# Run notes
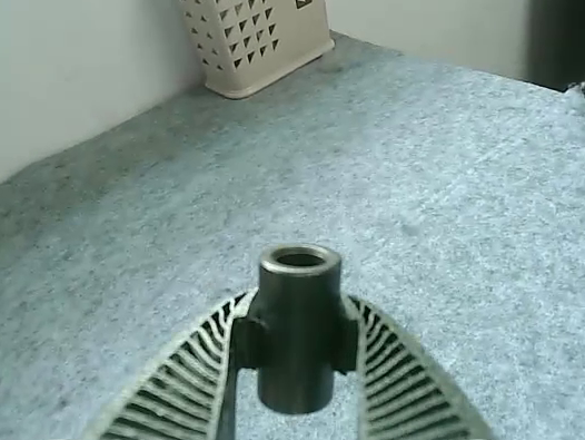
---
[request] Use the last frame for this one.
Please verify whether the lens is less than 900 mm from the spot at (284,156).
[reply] yes
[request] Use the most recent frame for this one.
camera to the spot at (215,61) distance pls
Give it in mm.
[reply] 496
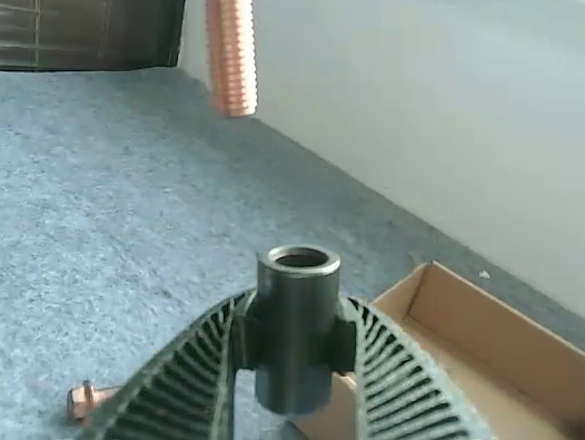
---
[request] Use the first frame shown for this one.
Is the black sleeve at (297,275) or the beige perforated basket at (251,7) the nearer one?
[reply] black sleeve
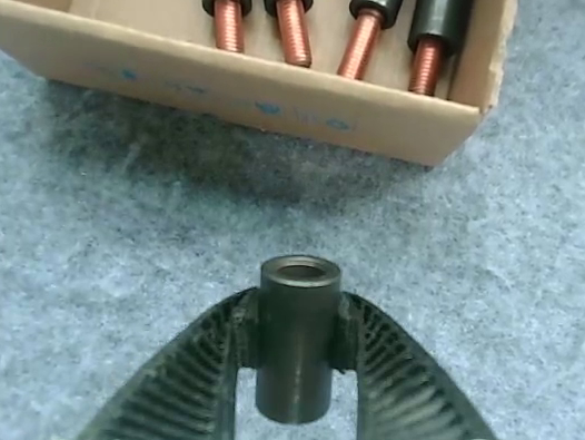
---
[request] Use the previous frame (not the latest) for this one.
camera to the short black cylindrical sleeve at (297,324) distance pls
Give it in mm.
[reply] 107
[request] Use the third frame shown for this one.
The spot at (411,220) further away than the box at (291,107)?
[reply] yes
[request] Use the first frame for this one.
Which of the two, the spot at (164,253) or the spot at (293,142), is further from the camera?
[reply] spot at (293,142)
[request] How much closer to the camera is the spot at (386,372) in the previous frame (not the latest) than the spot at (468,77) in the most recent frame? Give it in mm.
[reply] 61
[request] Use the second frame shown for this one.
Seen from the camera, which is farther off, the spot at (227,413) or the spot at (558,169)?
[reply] spot at (558,169)
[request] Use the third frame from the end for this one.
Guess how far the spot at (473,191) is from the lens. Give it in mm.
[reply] 342
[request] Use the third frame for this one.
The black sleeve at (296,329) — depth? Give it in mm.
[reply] 113
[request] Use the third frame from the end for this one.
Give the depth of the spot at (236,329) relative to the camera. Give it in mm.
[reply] 110
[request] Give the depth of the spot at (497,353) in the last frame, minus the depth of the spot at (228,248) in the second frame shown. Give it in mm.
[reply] -243
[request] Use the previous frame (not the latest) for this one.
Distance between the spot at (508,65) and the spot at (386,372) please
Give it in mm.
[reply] 417
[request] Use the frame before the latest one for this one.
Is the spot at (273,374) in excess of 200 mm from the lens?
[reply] no
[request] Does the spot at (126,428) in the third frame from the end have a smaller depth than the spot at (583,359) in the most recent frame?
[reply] yes
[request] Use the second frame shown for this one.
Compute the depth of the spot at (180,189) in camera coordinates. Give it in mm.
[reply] 474
